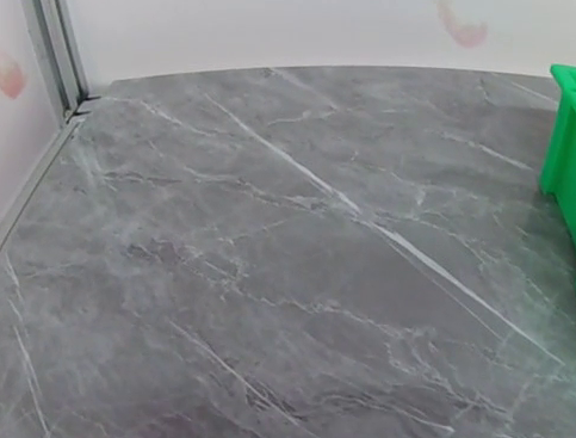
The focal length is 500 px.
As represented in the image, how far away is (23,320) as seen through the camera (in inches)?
10.05

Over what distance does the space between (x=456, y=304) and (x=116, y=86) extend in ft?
1.265

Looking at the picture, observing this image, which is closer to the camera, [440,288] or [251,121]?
[440,288]

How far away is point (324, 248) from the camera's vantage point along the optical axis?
279 millimetres

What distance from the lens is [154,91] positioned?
0.445m

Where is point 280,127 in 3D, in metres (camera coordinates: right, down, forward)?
(-0.006, -0.069, 0.375)

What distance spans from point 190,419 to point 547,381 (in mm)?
168

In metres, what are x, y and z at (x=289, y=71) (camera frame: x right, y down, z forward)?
(0.000, -0.137, 0.450)

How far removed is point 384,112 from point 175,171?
166 millimetres

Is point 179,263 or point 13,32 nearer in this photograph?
point 179,263

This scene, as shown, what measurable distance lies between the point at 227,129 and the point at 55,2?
24.6 cm

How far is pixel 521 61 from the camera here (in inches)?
17.71

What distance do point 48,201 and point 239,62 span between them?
0.241 m

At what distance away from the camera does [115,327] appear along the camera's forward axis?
24.8 centimetres

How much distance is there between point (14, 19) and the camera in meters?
0.402

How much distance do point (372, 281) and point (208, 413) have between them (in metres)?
0.109

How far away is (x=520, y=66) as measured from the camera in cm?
45.3

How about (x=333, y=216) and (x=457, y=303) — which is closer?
(x=457, y=303)

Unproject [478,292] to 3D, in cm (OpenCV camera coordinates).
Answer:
(10.0, 3.8, 24.6)

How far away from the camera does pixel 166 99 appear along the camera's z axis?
42.9cm

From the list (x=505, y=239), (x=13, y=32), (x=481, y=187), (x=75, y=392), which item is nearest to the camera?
(x=75, y=392)

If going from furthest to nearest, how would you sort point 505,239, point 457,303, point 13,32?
point 13,32 → point 505,239 → point 457,303

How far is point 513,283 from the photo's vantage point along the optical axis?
9.79 inches
